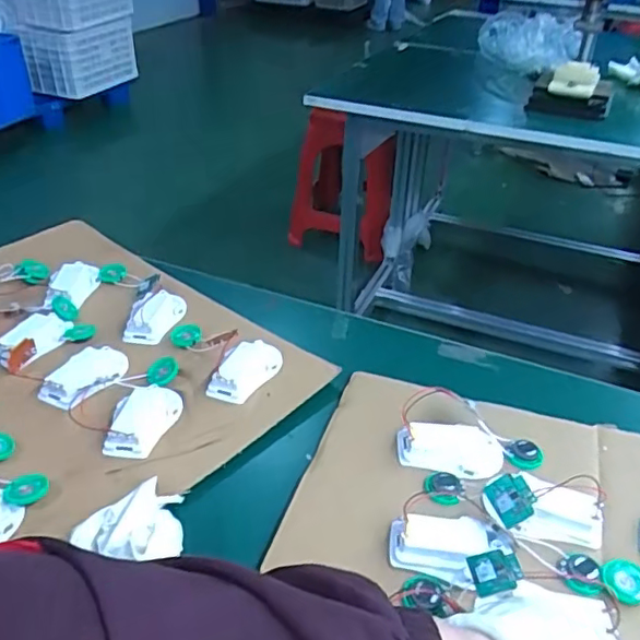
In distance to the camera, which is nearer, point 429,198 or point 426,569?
point 426,569

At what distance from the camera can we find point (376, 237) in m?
1.97

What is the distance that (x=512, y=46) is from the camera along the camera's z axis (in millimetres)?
1386

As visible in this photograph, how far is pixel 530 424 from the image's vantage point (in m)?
0.52

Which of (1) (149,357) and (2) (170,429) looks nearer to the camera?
(2) (170,429)

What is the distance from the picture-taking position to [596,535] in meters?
0.42

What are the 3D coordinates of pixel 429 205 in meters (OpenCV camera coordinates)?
(0.377, -0.392, 2.156)

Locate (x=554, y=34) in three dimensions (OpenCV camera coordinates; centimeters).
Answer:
(50.0, -60.9, 133.8)

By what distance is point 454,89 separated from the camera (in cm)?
157.4

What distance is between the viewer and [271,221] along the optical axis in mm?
2150

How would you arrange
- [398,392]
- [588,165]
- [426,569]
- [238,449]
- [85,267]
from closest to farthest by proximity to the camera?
[426,569] < [238,449] < [398,392] < [85,267] < [588,165]

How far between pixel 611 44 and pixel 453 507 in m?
1.19

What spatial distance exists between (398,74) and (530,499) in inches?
55.29

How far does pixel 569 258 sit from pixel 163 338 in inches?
65.83

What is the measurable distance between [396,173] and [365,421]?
138.2 cm

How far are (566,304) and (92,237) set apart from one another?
64.02 inches

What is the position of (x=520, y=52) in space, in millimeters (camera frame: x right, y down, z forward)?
(431, -574, 1348)

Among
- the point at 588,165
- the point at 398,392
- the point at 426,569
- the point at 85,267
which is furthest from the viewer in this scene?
the point at 588,165

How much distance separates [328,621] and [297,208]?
1937mm

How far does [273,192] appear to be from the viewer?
2114 millimetres

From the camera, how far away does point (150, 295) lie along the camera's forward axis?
2.115ft

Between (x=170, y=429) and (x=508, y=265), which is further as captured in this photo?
(x=508, y=265)

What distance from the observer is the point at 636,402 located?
58.3 cm
